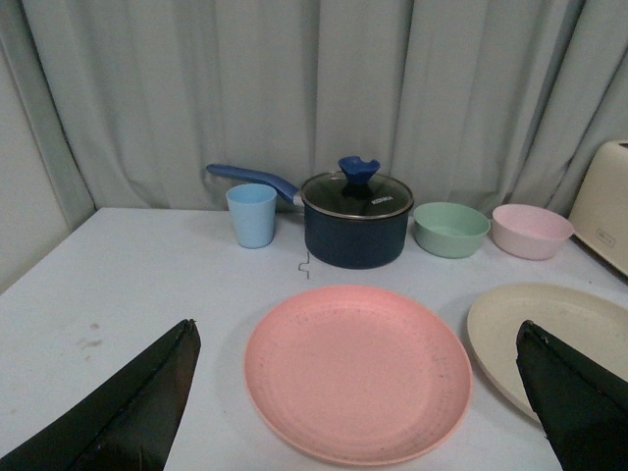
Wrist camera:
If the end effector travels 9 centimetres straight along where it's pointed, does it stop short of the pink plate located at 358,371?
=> Yes
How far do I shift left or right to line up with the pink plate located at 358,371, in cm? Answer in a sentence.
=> The lateral offset of the pink plate located at 358,371 from the gripper fingertips is 3.9 centimetres right.
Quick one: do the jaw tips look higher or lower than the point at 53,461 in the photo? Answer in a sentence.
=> The jaw tips are higher in the photo.
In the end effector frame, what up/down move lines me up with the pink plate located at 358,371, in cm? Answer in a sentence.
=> In the wrist camera image, the vertical offset of the pink plate located at 358,371 from the gripper's pointing line is 26.0 centimetres down.
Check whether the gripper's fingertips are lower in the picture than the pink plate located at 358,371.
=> No.
